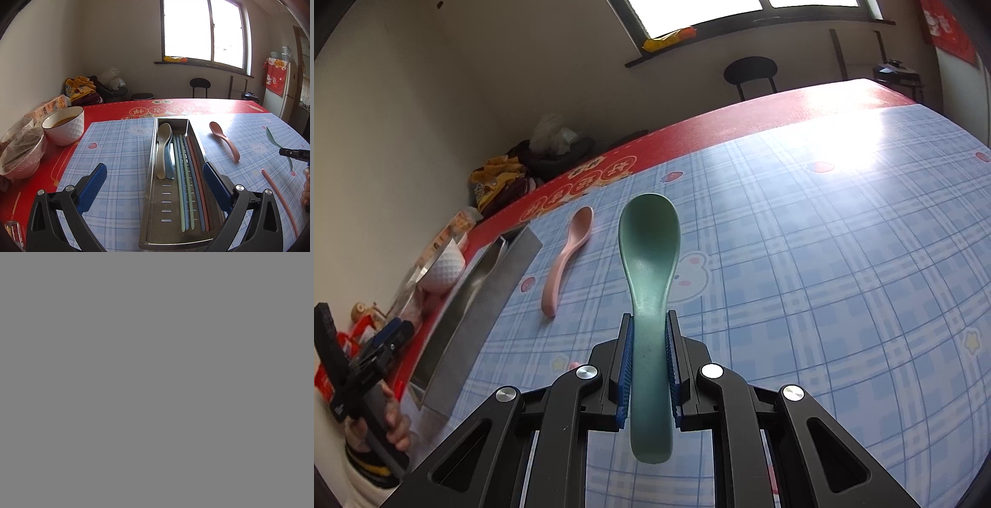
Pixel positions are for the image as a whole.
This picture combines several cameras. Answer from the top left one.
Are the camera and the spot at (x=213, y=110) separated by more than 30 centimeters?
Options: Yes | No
Yes
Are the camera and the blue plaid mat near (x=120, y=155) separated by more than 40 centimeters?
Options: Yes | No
No
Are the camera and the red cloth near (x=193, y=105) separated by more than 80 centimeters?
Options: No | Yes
No
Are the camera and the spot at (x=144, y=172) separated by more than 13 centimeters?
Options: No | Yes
Yes
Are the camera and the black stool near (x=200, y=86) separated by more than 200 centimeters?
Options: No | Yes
No
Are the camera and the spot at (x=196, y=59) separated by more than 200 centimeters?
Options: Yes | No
No
